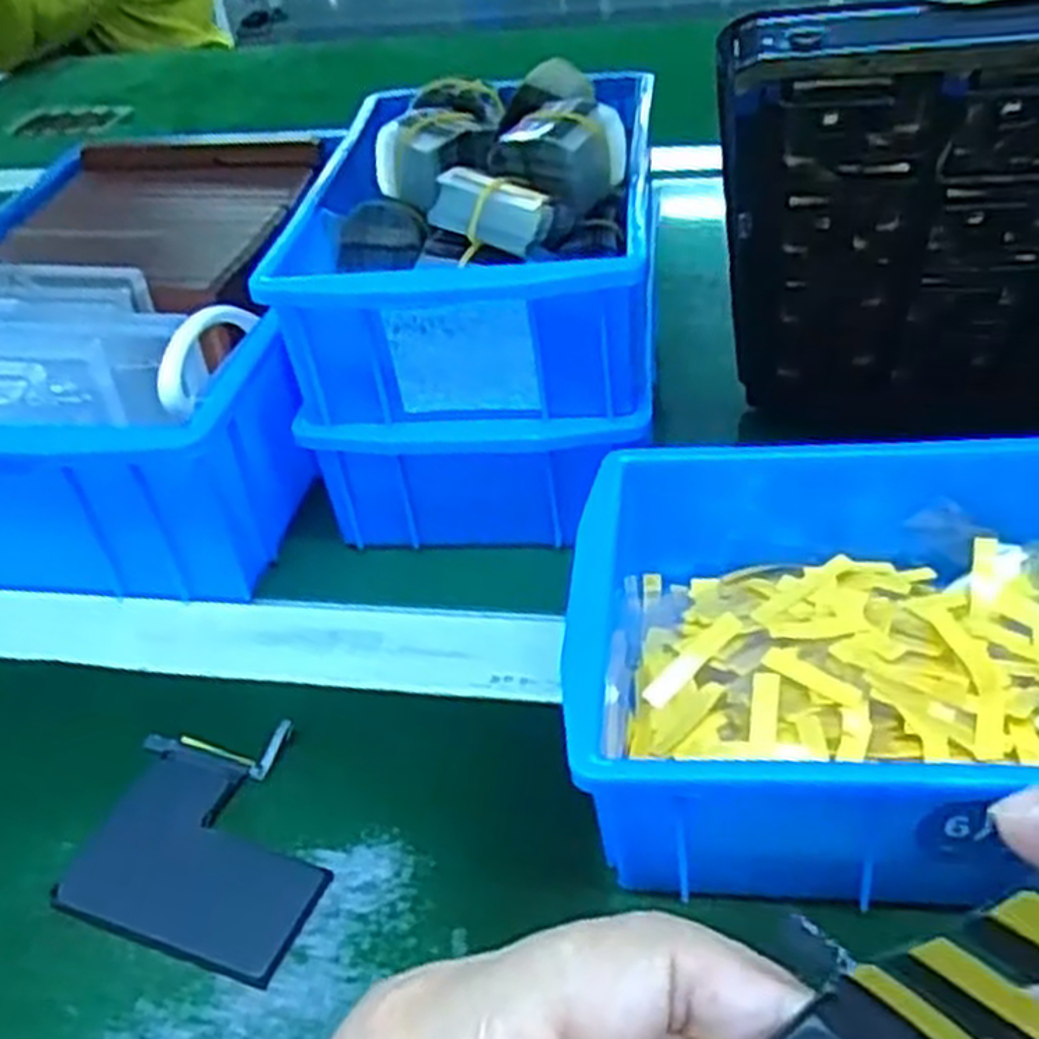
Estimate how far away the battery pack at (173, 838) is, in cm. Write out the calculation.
Opposite edges: (289, 721), (151, 948)
Physical size ≈ 8.2 cm
Size in pixels = √((289 - 151)² + (948 - 721)²) = 266 px
Focal length ≈ 1100 px
Depth = focal length · physical size / size in pixels = 1100 · 8.2 / 266 = 33.9 cm
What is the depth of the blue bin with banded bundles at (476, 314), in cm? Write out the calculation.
Opposite edges: (250, 277), (648, 277)
Physical size ≈ 15.8 cm
Size in pixels = 648 - 250 = 398 px
Depth = focal length · physical size / size in pixels = 1100 · 15.8 / 398 = 43.7 cm
